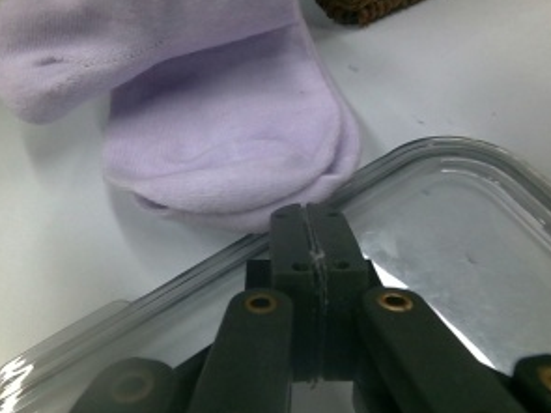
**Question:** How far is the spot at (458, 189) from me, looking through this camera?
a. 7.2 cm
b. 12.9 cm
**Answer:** b

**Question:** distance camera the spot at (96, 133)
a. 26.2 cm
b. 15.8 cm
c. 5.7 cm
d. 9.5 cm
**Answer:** b

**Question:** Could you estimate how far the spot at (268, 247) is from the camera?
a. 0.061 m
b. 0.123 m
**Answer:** b

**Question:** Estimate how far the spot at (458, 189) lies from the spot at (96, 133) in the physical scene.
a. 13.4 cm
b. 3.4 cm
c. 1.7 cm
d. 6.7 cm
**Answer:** a

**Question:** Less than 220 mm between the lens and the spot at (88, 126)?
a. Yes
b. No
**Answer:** a

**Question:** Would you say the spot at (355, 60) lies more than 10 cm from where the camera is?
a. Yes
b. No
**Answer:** a

